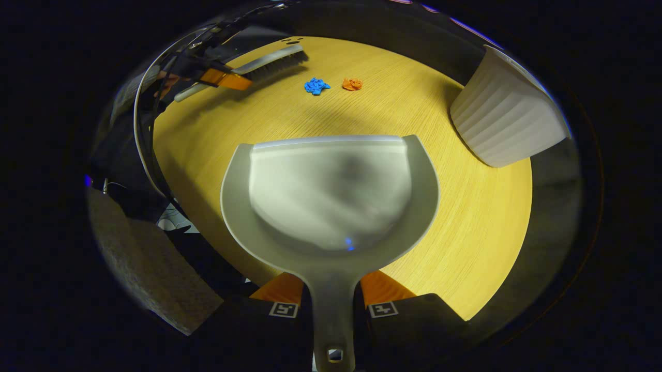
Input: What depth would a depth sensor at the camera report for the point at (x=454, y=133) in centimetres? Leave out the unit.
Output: 25.0
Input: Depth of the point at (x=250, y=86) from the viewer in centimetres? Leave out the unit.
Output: 27.8
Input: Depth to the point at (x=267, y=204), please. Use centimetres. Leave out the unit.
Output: 16.5
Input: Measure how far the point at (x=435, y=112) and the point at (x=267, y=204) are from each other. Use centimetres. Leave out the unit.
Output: 36.4
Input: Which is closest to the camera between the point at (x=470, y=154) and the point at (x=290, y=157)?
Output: point at (x=290, y=157)
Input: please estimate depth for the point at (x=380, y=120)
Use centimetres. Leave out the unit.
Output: 25.2
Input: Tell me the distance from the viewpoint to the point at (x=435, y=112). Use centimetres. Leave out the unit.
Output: 26.1
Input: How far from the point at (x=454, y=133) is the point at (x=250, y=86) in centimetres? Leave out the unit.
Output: 46.4
